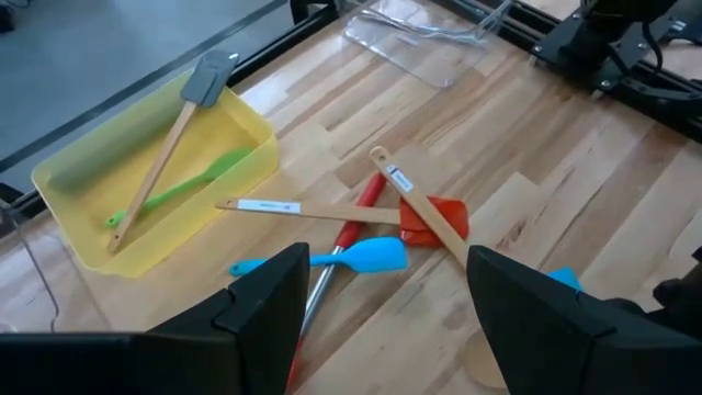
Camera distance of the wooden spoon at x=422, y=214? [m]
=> 0.418 m
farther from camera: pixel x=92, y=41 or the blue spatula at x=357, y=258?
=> pixel x=92, y=41
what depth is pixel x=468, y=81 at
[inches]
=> 21.7 in
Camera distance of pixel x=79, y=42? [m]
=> 2.009 m
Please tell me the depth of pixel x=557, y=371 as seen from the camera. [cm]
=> 6.5 cm
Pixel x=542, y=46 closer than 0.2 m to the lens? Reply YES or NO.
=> NO
